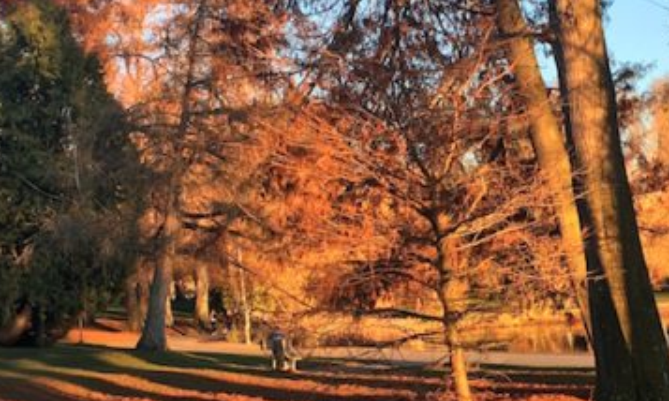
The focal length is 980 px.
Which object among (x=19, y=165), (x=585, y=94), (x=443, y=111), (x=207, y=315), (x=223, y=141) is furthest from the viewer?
(x=207, y=315)

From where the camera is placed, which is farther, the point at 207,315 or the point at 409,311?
the point at 207,315

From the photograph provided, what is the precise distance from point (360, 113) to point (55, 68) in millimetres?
26326

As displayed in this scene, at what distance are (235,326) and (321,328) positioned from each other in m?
31.4

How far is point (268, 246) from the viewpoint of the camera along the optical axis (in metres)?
9.35

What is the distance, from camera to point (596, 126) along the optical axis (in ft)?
32.5

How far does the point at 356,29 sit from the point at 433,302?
394 cm

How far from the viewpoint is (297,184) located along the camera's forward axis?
8.37 m

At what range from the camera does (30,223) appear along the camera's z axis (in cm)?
3031

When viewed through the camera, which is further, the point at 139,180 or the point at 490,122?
the point at 139,180

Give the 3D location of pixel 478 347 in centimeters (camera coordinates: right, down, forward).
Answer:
(111, 113, 742)

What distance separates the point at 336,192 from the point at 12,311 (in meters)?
26.1

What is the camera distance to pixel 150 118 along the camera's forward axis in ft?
87.8

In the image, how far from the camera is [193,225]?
25.1m

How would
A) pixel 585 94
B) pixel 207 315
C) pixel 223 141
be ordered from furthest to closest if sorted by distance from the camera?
1. pixel 207 315
2. pixel 223 141
3. pixel 585 94

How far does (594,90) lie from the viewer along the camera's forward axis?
32.5 ft

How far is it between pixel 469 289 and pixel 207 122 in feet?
55.8

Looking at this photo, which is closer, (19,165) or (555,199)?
(555,199)

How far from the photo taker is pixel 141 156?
2482 cm

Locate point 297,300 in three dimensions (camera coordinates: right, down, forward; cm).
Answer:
(-29, 78, 764)

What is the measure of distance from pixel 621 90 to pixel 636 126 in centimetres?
136

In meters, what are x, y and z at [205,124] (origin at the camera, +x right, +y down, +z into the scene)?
(-3.02, -1.78, 23.62)

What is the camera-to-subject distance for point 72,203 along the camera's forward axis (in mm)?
25680
